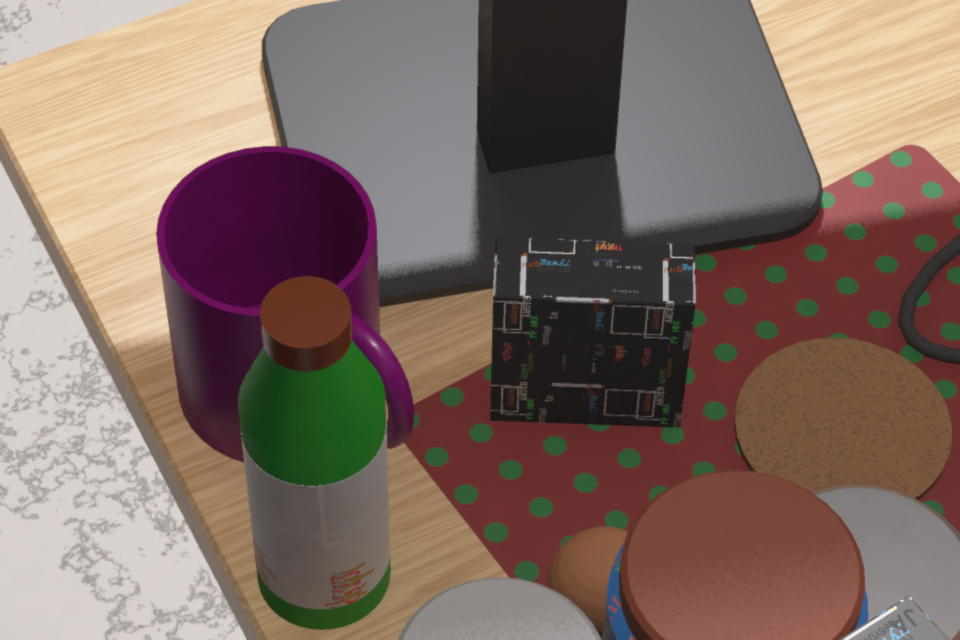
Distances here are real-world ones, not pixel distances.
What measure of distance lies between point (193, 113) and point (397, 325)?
14.7cm

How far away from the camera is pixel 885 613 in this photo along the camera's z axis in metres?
0.727

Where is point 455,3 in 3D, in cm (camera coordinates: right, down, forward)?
(-1.1, -14.1, 114.3)

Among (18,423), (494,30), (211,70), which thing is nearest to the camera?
(494,30)

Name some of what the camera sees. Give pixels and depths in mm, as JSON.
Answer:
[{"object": "mug", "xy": [250, 250], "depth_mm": 1018}, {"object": "box", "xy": [591, 331], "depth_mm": 967}]

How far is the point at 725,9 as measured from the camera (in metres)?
1.142

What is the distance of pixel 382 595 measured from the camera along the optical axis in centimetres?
96.4

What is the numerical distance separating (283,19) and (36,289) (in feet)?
2.545

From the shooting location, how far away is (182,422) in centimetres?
101.5

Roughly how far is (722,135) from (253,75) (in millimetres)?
208

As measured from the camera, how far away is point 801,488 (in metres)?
0.830

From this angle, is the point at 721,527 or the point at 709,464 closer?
the point at 721,527

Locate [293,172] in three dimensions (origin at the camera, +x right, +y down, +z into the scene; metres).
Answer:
(-0.071, -0.057, 0.981)

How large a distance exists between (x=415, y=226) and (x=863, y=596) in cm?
32.2

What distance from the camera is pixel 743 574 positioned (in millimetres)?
809

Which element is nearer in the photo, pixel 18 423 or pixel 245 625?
pixel 245 625

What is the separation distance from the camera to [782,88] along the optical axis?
43.84 inches

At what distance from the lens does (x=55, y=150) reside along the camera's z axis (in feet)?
3.613
